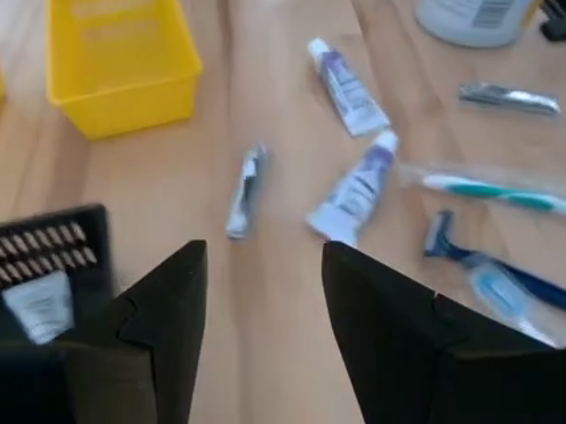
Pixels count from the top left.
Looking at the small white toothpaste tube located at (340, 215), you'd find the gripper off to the left in this shot.
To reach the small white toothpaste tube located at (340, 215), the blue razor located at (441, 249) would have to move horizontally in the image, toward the left.
